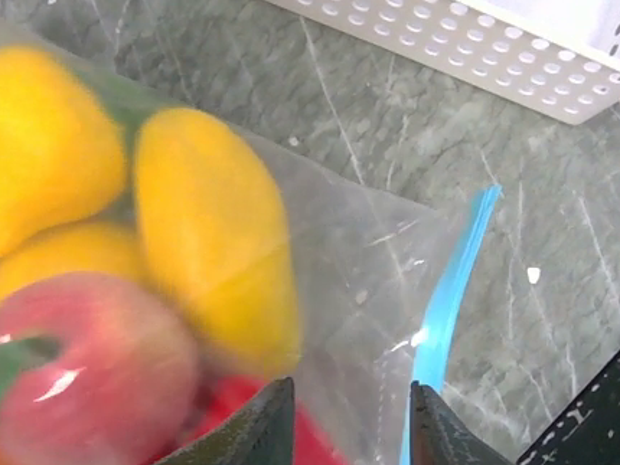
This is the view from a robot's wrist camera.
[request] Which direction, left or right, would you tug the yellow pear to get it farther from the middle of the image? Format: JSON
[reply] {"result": "left"}
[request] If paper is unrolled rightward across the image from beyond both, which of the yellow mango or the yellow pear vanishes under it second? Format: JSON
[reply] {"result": "the yellow mango"}
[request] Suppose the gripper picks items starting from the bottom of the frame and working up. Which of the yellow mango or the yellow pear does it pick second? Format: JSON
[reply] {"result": "the yellow pear"}
